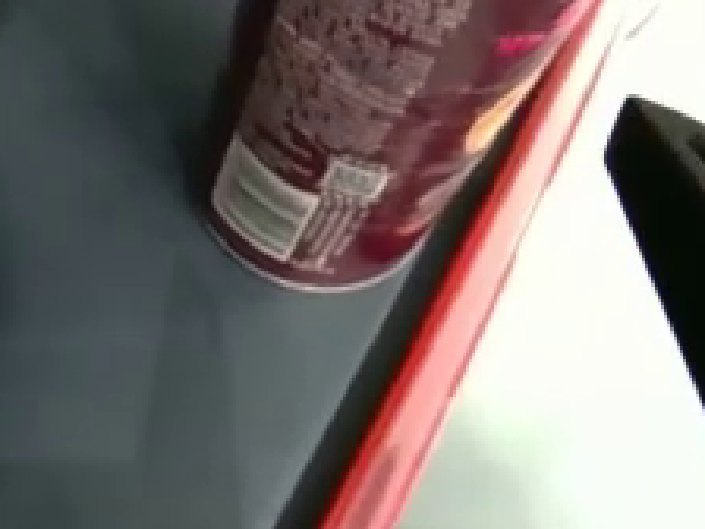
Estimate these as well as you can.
From where the picture was taken, the point at (489, 70) is about 19.8 cm away.
From where the picture was taken, the point at (130, 395) is about 24.5 cm away.
From where the picture was taken, the point at (313, 184) is about 23.5 cm away.
From where the picture was taken, the point at (278, 310) is about 26.4 cm away.
From where the picture was taken, the point at (174, 303) is about 25.8 cm away.
From where the picture was taken, the point at (168, 338) is about 25.3 cm away.
